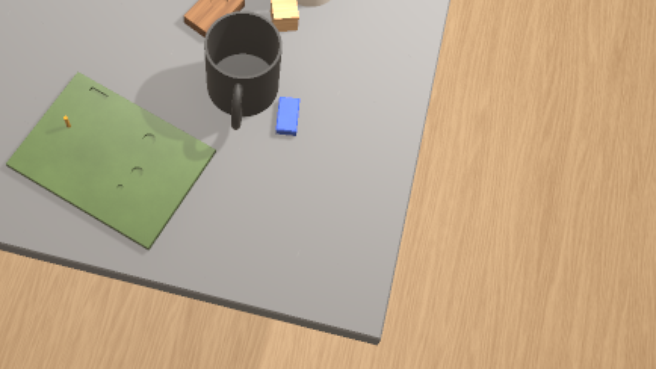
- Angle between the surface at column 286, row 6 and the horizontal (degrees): 0
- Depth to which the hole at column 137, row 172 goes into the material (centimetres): 0.4
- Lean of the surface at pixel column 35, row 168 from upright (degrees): 89
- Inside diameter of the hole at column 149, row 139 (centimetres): 1.5
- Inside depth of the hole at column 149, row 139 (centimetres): 0.3
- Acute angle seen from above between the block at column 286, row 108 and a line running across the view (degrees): 86
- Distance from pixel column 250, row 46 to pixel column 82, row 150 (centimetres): 22.8
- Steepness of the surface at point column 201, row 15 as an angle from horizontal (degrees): 1
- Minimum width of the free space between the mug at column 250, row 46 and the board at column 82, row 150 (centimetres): 3.3
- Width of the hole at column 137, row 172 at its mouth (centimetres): 1.3
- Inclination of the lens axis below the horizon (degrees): 67
